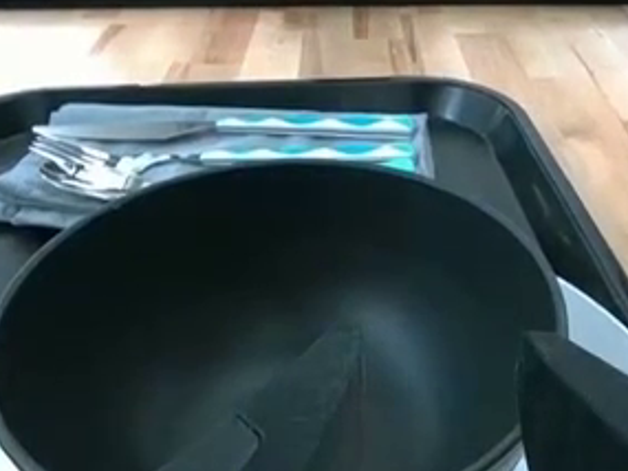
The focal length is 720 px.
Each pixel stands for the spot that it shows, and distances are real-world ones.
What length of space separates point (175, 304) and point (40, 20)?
1.707 ft

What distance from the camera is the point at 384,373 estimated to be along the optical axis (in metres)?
0.25

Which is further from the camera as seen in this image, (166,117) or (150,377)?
(166,117)

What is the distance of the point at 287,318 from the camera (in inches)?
10.46

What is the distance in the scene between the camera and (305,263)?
265 mm

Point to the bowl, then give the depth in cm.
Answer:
[263, 335], 26.5 cm

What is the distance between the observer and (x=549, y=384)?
8.7 centimetres

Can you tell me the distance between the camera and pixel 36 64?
1.936 ft

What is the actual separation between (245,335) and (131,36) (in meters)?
0.45

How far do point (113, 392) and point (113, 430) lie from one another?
1.3cm

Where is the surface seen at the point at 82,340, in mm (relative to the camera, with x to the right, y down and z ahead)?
(-70, 32, 226)

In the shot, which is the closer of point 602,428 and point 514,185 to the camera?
point 602,428

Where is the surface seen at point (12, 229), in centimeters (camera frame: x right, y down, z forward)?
(-15.8, -0.3, 38.9)

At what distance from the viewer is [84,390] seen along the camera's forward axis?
0.22 m

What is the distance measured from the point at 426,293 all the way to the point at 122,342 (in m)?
0.10

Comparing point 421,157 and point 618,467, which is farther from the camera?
point 421,157

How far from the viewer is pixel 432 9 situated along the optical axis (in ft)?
2.21

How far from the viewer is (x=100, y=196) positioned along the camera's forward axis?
14.59 inches
